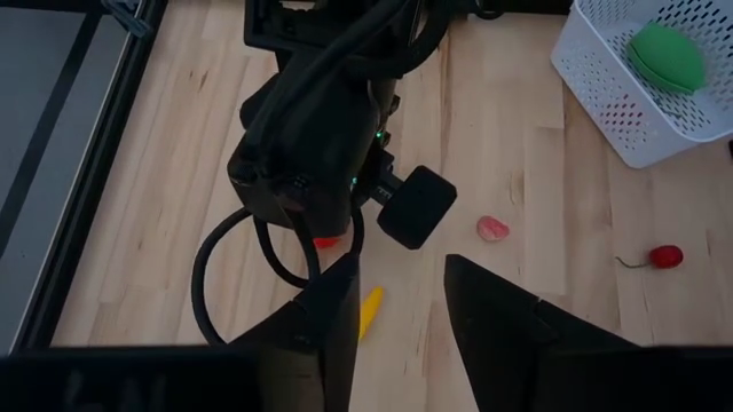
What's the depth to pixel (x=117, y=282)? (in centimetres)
The camera sees pixel (x=117, y=282) at a depth of 40 centimetres.
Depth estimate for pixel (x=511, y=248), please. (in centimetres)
Pixel (x=511, y=248) is at a depth of 39 centimetres.
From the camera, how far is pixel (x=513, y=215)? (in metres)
The camera is separated from pixel (x=513, y=215) by 0.40 metres.
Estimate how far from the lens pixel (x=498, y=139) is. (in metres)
The distance from the camera to pixel (x=498, y=139) is 0.43 metres.
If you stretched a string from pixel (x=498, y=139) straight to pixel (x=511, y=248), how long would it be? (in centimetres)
The distance of pixel (x=498, y=139) from pixel (x=511, y=248) is about 13 centimetres.
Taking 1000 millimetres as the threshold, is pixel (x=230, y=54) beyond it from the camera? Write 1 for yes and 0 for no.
0
